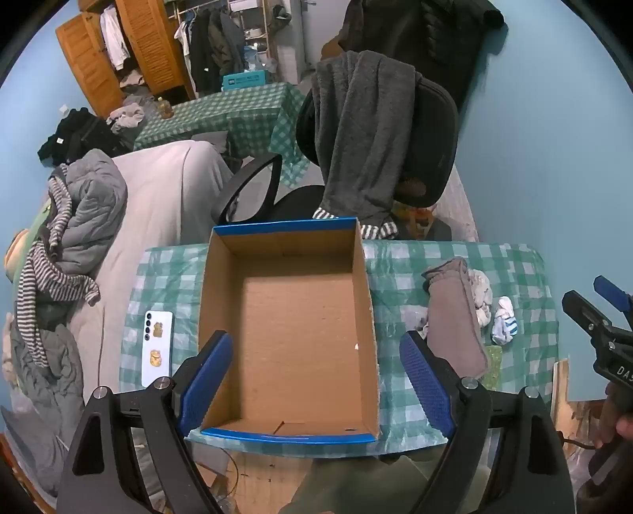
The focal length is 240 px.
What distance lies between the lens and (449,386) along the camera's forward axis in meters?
0.073

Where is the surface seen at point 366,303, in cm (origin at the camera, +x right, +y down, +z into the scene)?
(6.8, 4.8, 31.1)

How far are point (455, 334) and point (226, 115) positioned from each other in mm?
1592

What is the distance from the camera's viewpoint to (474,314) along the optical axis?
0.339m

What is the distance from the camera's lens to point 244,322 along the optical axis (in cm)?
40.5

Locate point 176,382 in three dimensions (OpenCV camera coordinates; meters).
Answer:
(-0.054, 0.045, 0.075)

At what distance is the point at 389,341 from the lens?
0.384 meters

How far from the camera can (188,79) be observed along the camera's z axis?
4.781 feet

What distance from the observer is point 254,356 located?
38.2 cm

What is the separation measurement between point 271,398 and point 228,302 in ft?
0.589

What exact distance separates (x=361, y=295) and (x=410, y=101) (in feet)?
1.565

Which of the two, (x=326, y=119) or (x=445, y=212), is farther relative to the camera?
(x=445, y=212)

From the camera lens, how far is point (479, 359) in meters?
0.298

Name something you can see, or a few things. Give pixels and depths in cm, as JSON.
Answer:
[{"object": "crumpled white cloth", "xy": [481, 295], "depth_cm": 36.3}, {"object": "white phone", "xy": [157, 346], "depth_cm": 38.3}, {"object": "empty cardboard box", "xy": [297, 316], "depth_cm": 40.6}, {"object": "grey-brown mitten", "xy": [455, 320], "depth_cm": 32.3}]

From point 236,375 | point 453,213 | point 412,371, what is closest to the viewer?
point 412,371

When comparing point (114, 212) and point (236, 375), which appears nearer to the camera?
point (236, 375)

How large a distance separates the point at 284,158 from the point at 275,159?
0.879 m

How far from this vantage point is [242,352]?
385 mm
